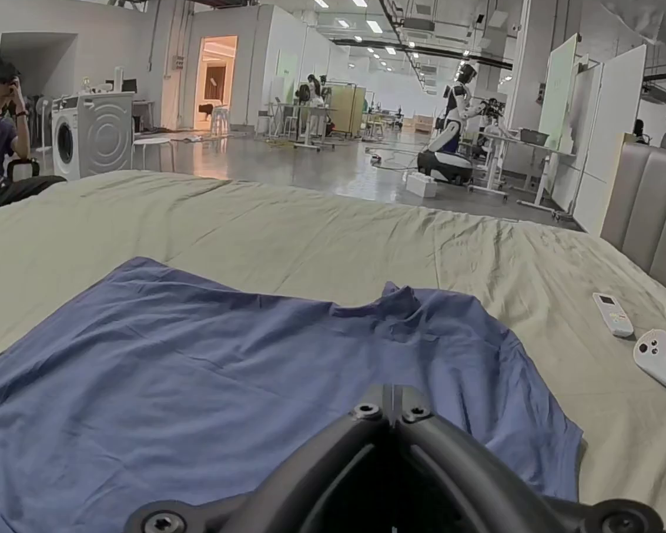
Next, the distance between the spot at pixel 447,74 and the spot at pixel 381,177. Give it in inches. about 152.2 in
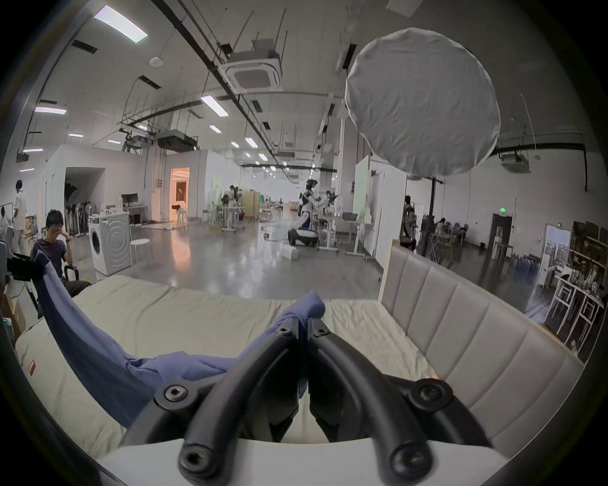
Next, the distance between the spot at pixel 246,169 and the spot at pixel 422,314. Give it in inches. about 295.2 in
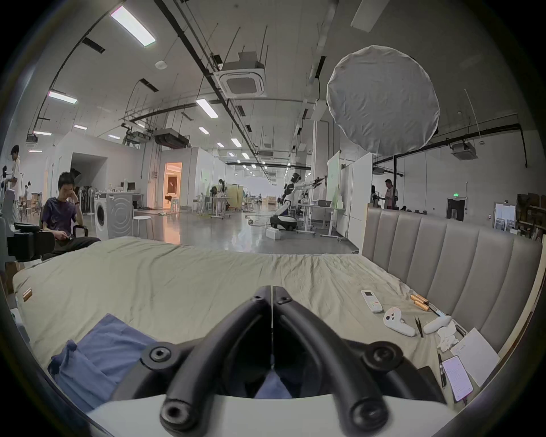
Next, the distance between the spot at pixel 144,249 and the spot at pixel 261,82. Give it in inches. about 137.5 in
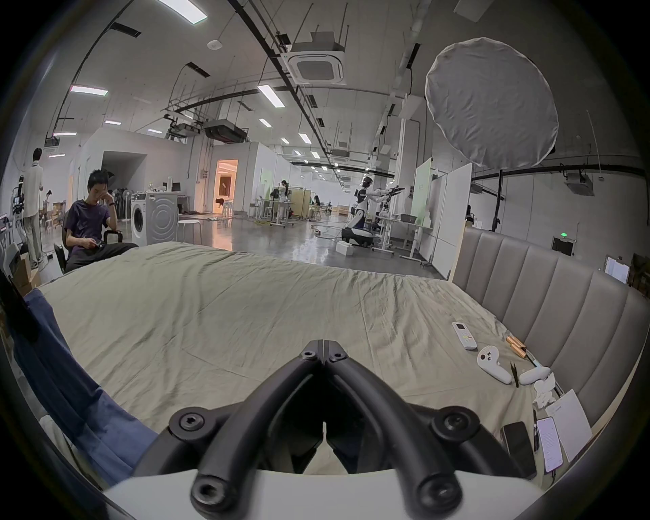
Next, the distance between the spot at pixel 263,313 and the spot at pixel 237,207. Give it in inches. about 282.4 in
